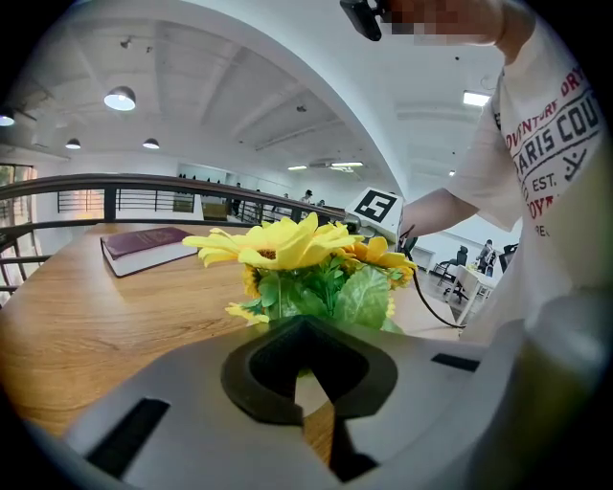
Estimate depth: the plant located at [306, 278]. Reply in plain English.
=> Roughly 0.115 metres.
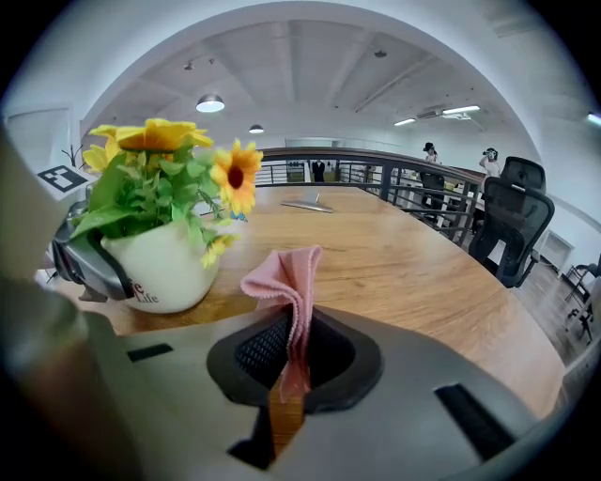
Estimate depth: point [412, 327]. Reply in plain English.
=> Roughly 0.106 metres.
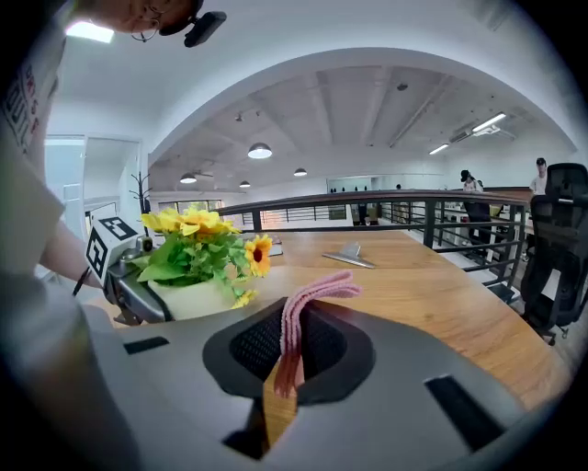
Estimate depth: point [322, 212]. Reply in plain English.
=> Roughly 6.057 metres.
